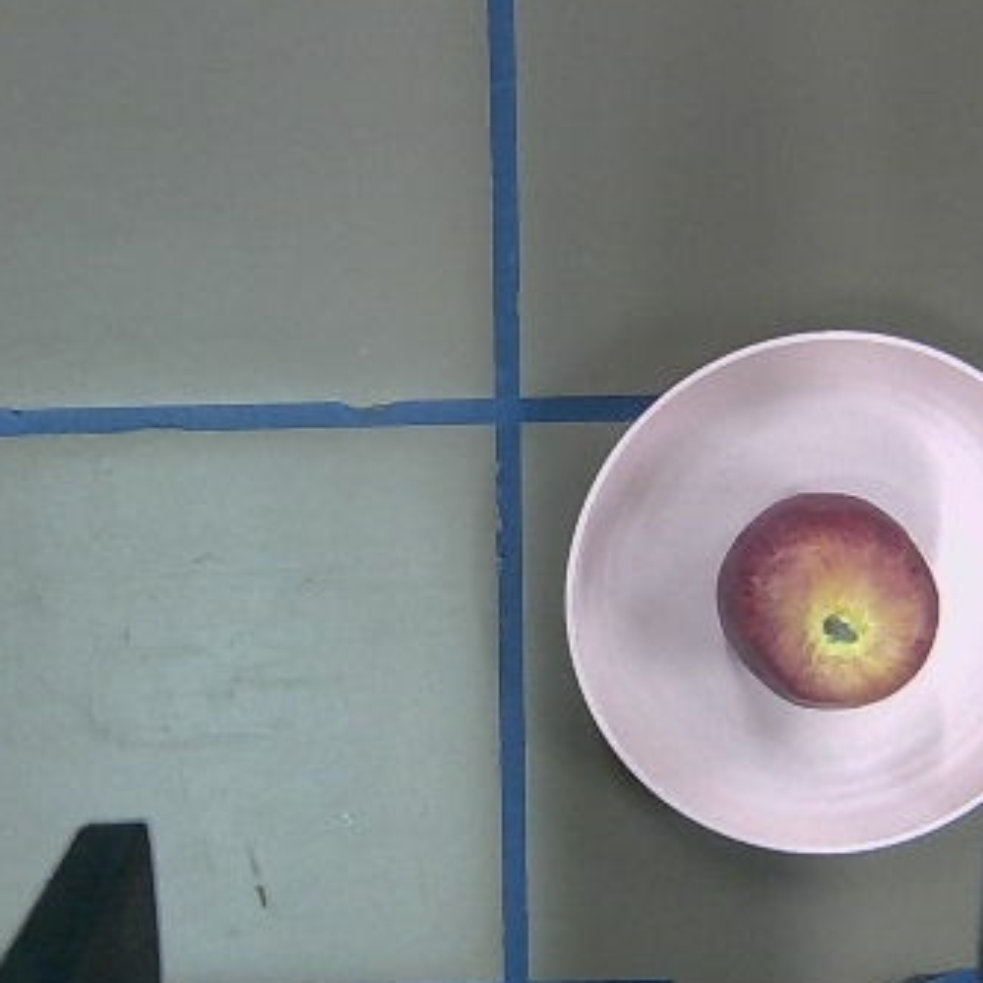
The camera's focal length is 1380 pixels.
0.038 m wide hole, the apple pass or not
Nope
Estimate depth: the apple. Use m.
0.464 m
Could you estimate how far the plate is from the camera? Use m.
0.519 m
Let me check the distance from the apple at (828, 585) to the plate at (878, 417). Use m.
0.088 m
